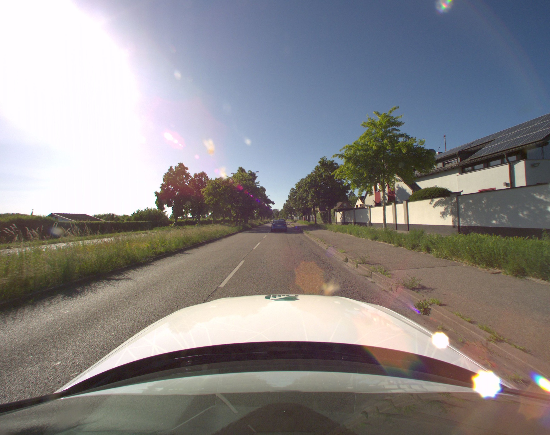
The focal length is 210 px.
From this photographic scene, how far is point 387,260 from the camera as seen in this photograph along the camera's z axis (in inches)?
251

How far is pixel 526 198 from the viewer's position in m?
7.38

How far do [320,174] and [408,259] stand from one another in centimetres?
1961

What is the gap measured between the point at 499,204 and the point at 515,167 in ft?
25.4

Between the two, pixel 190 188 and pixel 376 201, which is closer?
pixel 376 201

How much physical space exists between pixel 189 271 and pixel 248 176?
1286 inches

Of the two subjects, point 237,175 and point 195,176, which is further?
point 195,176

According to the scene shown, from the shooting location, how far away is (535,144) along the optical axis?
11484mm

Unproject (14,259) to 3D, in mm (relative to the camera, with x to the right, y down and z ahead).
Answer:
(-6404, 1030, 4985)

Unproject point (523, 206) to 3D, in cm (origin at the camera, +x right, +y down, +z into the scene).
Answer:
(891, -37, 750)

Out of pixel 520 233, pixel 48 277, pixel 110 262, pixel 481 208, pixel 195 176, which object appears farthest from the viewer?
pixel 195 176

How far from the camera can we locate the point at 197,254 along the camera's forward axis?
32.0 feet

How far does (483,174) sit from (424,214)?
652 centimetres

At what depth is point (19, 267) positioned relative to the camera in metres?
4.94

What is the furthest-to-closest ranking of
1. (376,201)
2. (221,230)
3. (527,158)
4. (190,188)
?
(190,188) > (376,201) > (221,230) > (527,158)

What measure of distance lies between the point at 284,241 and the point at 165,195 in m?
37.1

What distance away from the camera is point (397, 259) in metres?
6.44

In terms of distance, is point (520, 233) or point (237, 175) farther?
point (237, 175)

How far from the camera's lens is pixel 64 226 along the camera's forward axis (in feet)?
87.4

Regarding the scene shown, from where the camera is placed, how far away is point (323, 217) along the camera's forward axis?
41.9 metres

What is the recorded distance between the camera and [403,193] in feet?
70.6

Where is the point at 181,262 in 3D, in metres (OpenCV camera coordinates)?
(-3.68, 1.74, 7.79)

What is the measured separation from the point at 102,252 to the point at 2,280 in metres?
3.48
